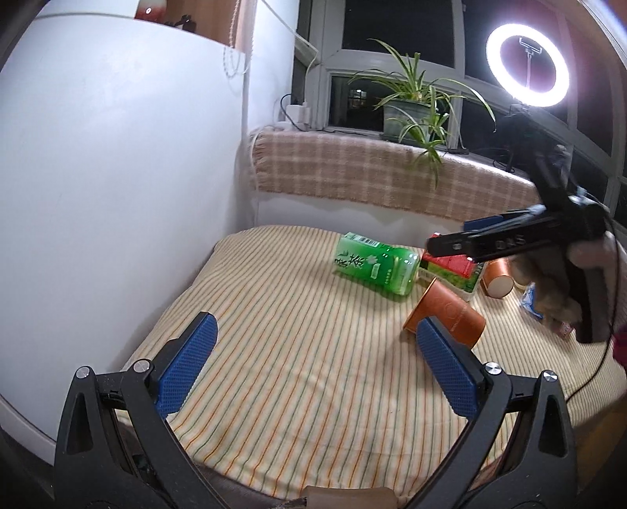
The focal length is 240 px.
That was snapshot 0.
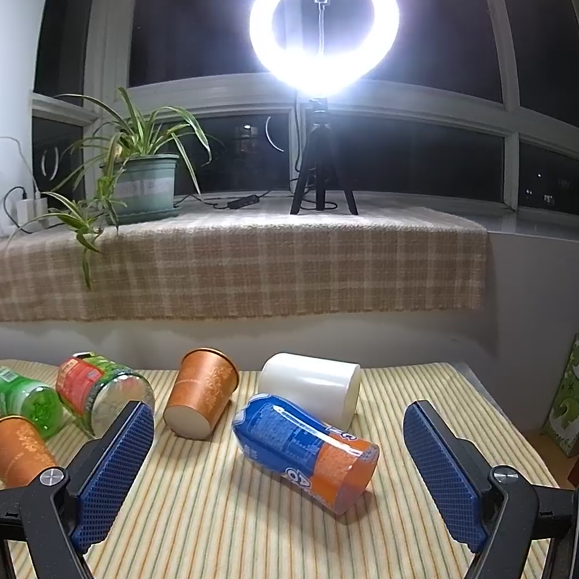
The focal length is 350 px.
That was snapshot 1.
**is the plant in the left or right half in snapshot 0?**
right

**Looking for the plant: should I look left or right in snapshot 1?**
left

